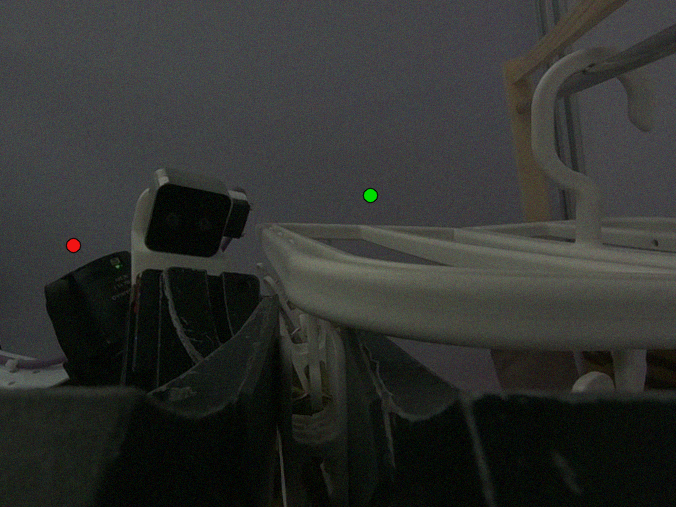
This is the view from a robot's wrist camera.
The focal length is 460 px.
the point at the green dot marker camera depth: 72.8 cm
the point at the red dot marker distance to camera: 71.2 cm
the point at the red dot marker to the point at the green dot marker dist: 48.4 cm
